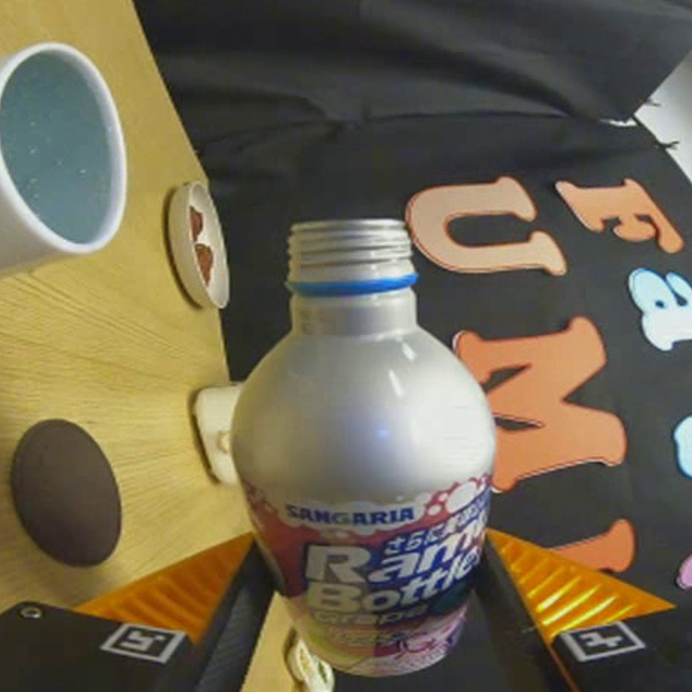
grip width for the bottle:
59mm
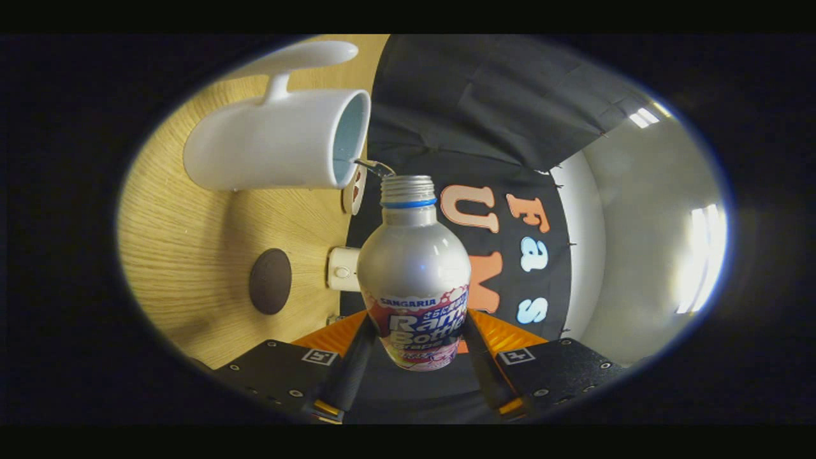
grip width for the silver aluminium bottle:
59mm
